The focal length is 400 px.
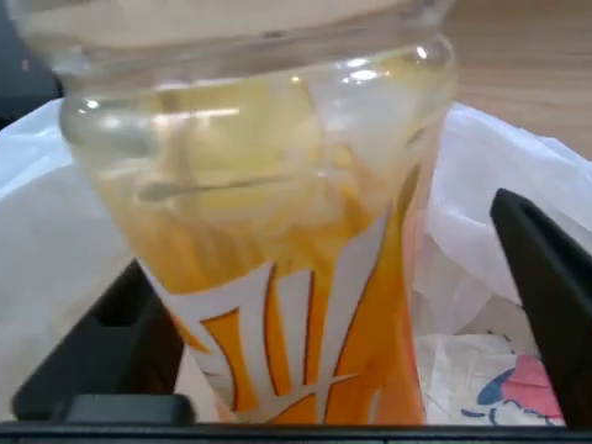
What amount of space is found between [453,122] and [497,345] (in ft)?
0.380

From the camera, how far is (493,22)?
308mm

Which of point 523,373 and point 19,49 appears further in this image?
point 19,49

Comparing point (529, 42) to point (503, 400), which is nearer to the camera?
point (503, 400)

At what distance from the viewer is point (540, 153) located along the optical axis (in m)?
0.178

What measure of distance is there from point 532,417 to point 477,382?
0.026 metres

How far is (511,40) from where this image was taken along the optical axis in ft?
1.013

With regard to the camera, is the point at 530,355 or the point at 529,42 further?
the point at 529,42

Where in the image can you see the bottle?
[267, 247]

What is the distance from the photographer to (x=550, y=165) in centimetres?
17.8

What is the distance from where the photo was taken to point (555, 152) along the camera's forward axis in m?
0.177

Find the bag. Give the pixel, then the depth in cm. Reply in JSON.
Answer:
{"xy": [575, 222], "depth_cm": 17.4}

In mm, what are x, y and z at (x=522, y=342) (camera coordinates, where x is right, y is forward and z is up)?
(115, 195, -61)

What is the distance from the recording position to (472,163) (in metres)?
0.183

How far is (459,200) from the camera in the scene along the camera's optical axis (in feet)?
0.609

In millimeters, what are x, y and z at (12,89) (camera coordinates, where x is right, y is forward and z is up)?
(-219, 329, 103)

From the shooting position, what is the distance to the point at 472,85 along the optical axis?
1.090 ft

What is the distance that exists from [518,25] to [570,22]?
0.121 feet

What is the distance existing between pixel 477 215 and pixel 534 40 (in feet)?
0.686
